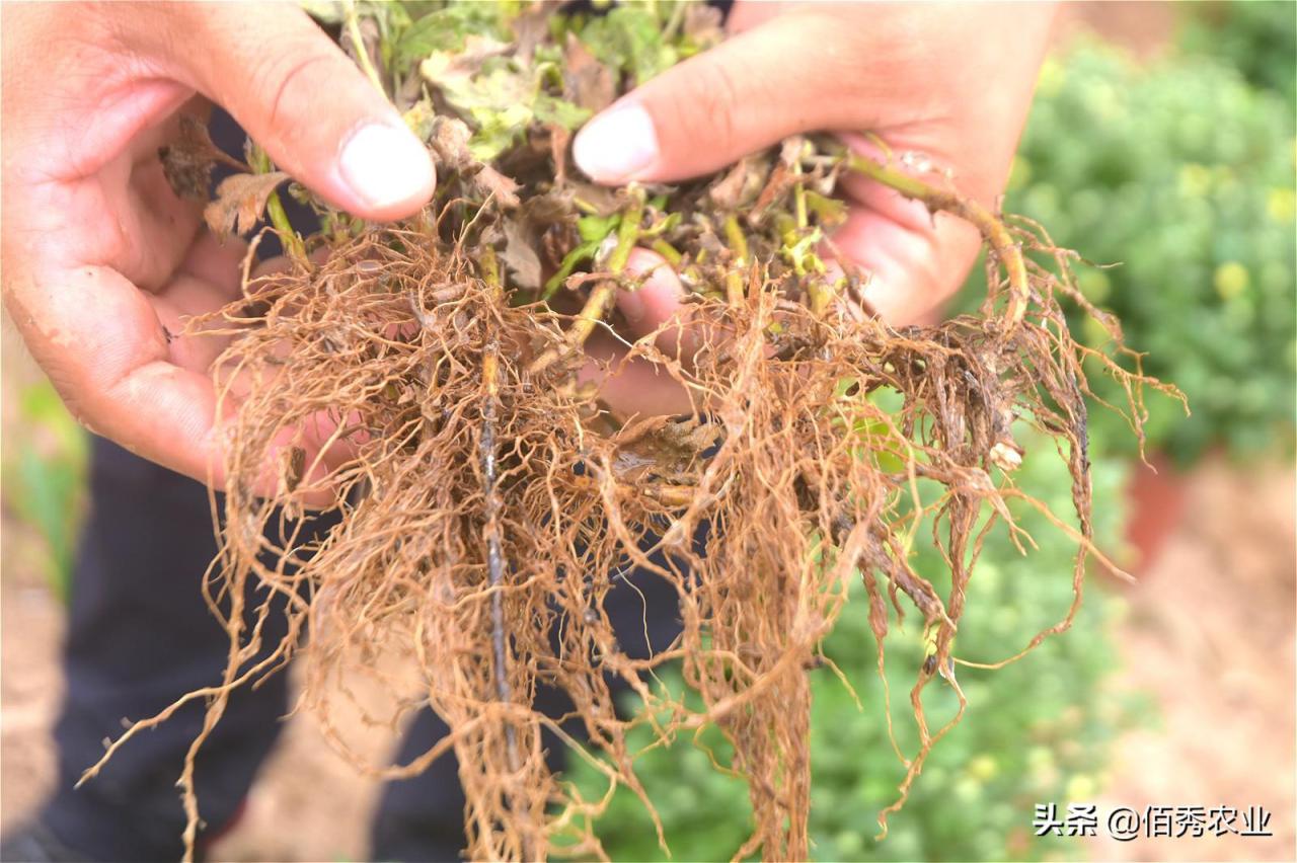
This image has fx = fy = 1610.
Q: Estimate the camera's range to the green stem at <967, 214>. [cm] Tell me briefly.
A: 29.4cm or so.
